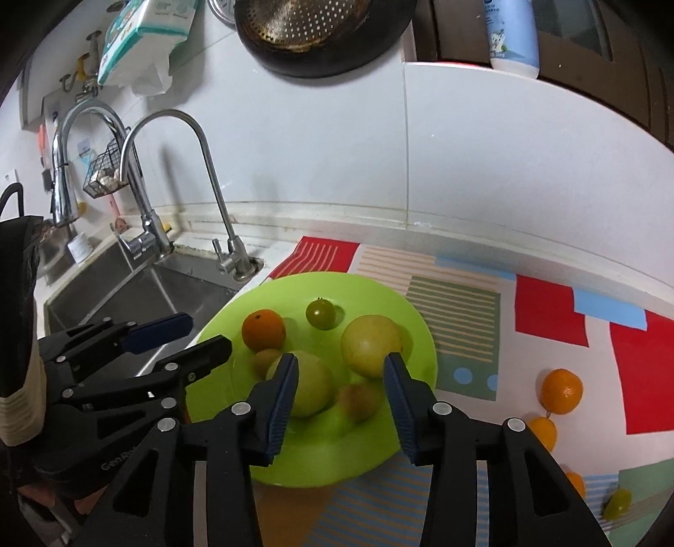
Question: How much more depth does point (x=191, y=339) have than the small green tomato located at (x=320, y=313), in cm? Answer in JSON.
Answer: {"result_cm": 5.1}

Question: How much more depth does point (x=357, y=177) have than the lime green plate located at (x=404, y=312), in cm? Answer in JSON.
Answer: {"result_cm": 7.2}

Question: How much more depth does point (x=165, y=171) have than point (x=313, y=330), in cm? Answer in JSON.
Answer: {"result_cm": 20.2}

Question: Tell me how far into the scene the mat located at (x=548, y=312) sits, measured from the camera. Report lengths in cm. Answer in JSON.
Answer: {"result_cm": 21.9}

Question: How far away from the viewer does point (x=456, y=347) sit, in cm? Answer in JSON.
Answer: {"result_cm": 21.4}

